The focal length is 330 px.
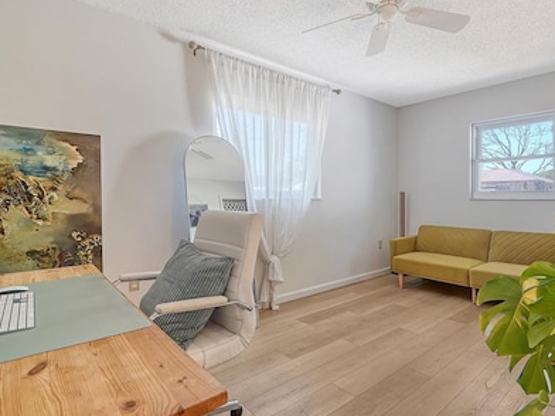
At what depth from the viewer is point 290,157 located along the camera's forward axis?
3473 millimetres

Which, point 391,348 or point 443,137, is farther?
point 443,137

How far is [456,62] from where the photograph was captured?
10.2 feet

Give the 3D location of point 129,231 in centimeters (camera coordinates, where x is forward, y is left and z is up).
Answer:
(264, 110, -17)

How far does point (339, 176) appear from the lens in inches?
161

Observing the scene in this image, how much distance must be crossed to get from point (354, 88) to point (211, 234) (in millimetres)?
3021

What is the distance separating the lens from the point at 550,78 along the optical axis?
332 centimetres

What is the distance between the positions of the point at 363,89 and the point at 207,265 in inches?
133

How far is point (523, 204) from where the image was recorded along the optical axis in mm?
3634

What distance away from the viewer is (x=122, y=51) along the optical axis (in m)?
2.56

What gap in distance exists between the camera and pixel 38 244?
232 cm

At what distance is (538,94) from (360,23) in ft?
8.08

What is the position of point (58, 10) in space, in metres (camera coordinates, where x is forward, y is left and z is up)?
(2.32, 1.46, 1.34)

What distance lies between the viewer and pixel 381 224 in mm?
4692

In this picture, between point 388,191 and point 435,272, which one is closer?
point 435,272

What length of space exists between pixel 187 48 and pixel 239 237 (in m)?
2.01

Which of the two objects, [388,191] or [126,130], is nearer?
[126,130]

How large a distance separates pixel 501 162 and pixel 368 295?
90.5 inches

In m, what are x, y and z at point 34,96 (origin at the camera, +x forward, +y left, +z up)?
(2.27, 1.56, 0.73)

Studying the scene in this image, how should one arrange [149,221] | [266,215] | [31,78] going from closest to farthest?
[31,78]
[149,221]
[266,215]

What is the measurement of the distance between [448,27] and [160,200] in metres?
2.42

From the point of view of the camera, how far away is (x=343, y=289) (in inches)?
158

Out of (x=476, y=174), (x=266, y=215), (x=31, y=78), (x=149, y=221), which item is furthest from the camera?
(x=476, y=174)
